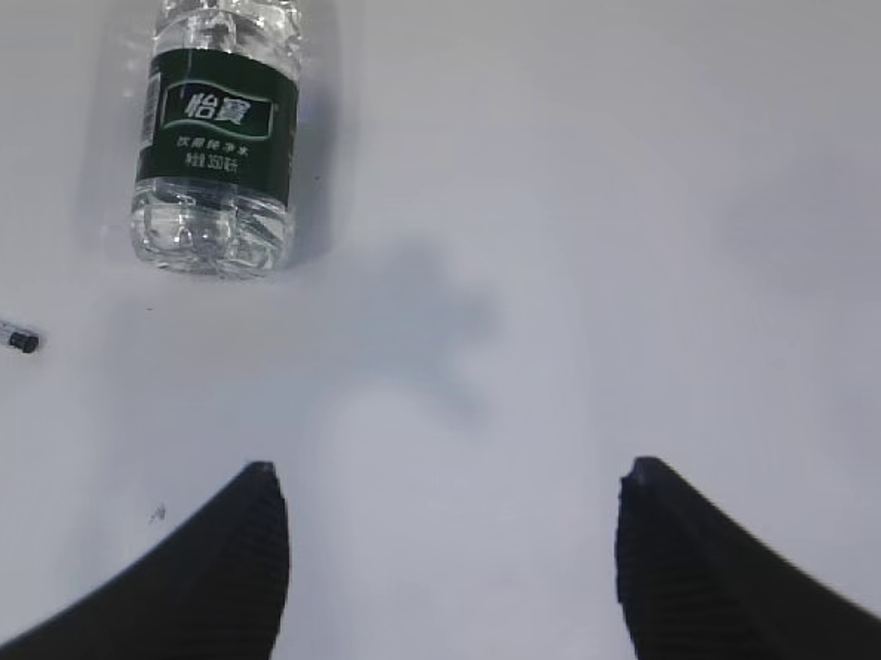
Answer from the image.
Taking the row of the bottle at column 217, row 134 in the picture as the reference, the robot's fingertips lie below it.
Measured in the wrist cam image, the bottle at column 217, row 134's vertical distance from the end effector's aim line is 2 cm up.
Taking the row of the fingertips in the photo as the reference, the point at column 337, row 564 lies below it.
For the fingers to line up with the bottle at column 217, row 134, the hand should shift 9 cm left.
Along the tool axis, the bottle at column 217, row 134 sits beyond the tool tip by 20 cm.
